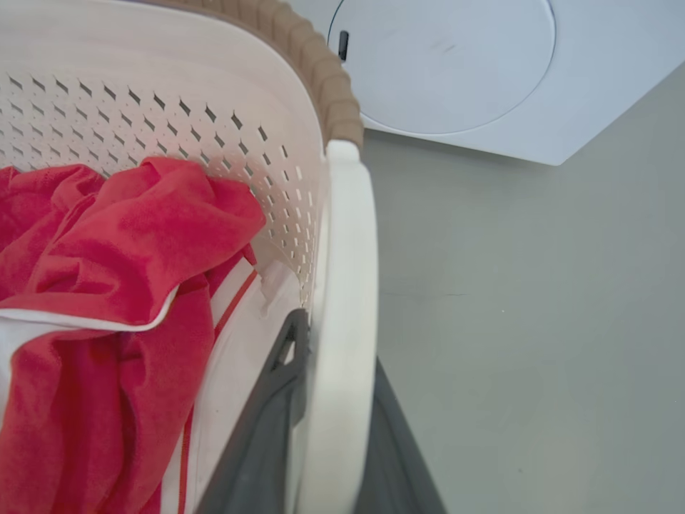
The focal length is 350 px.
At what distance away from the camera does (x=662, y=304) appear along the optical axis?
22.6 cm

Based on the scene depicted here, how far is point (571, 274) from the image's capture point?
0.748 feet

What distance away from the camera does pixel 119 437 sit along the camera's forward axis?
0.125 m

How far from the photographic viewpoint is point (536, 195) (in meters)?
0.240

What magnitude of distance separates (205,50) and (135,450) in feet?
0.496

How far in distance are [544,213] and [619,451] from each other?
14.5 cm

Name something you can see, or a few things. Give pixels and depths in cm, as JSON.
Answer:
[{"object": "washing machine", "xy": [464, 71], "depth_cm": 15.0}]

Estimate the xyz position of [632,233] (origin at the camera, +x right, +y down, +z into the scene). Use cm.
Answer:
(19.1, -1.5, 23.7)

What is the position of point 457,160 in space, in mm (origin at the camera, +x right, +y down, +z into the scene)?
(78, -65, 243)

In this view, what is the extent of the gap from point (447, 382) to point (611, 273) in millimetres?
129

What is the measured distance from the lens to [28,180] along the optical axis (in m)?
0.175

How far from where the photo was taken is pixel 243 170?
0.159 m

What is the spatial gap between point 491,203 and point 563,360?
10.5 cm

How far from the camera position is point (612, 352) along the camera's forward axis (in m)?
0.216

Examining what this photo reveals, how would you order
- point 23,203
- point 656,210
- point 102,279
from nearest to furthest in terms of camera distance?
1. point 102,279
2. point 23,203
3. point 656,210

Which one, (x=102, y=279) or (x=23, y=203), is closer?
(x=102, y=279)

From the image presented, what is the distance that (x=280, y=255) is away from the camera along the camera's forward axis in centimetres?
18.4

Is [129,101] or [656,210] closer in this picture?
[129,101]
